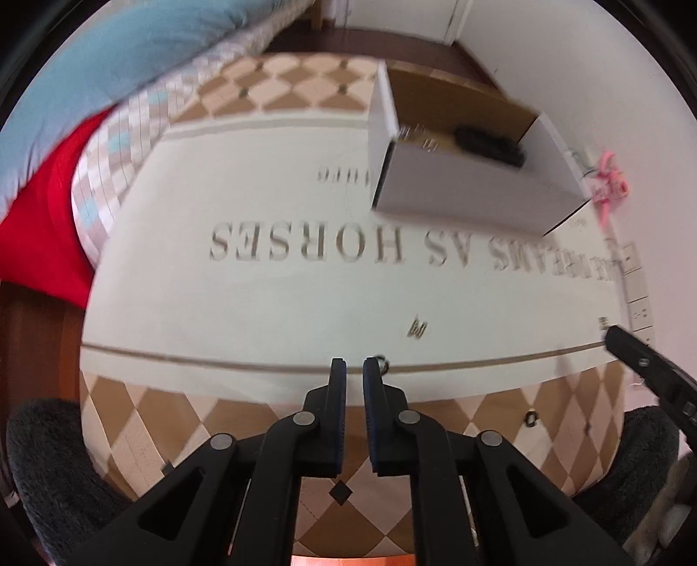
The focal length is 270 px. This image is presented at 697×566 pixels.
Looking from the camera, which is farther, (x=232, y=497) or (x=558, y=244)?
(x=558, y=244)

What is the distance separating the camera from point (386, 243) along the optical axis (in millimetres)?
190

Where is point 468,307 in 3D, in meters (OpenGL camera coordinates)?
(0.086, -0.008, -0.182)

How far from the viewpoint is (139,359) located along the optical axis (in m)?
0.147

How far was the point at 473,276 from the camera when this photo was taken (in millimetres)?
190

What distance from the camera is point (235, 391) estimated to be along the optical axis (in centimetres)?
15.1

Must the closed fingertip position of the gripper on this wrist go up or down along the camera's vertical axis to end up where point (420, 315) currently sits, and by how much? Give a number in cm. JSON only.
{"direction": "up", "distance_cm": 2.1}

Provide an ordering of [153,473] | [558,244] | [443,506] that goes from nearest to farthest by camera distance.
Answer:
1. [443,506]
2. [153,473]
3. [558,244]

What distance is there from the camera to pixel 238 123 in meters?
0.219

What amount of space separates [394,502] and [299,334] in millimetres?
132

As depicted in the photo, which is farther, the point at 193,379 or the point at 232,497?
the point at 193,379

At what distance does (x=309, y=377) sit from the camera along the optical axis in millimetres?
158

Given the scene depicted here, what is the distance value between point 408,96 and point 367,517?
343 mm

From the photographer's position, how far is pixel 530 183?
0.476 ft

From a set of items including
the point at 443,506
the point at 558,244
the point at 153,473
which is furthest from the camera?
the point at 558,244

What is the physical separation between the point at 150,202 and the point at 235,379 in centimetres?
17.9

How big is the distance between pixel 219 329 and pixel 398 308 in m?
0.120

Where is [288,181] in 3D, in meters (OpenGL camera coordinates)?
(-0.050, 0.093, -0.199)

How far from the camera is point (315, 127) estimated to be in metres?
0.222

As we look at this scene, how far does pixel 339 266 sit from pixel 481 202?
11.8 cm

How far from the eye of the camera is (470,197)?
172 mm

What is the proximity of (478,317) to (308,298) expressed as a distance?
0.402 feet

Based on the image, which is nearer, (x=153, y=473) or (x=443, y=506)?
(x=443, y=506)

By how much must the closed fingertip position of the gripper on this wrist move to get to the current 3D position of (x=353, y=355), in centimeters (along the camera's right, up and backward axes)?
(0.3, -0.2, -3.4)

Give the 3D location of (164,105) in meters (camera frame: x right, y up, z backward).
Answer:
(-0.242, 0.248, -0.216)

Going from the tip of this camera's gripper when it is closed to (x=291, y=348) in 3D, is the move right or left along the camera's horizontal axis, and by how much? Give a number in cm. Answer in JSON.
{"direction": "left", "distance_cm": 3.6}

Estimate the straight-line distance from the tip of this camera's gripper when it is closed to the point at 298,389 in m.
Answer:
0.046
